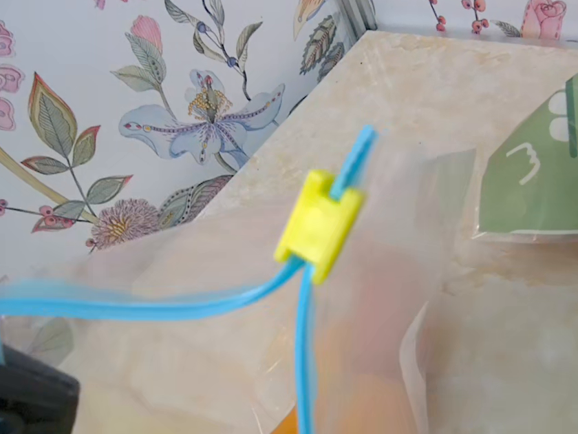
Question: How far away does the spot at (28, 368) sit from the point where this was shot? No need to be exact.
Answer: About 12 centimeters from the camera.

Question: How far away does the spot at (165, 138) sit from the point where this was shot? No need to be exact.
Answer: About 61 centimeters from the camera.

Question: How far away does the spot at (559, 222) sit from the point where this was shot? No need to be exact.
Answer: About 28 centimeters from the camera.

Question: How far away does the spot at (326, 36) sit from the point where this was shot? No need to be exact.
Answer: About 70 centimeters from the camera.

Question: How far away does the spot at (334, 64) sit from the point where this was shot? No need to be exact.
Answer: About 73 centimeters from the camera.

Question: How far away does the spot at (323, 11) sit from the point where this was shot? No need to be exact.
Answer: About 69 centimeters from the camera.

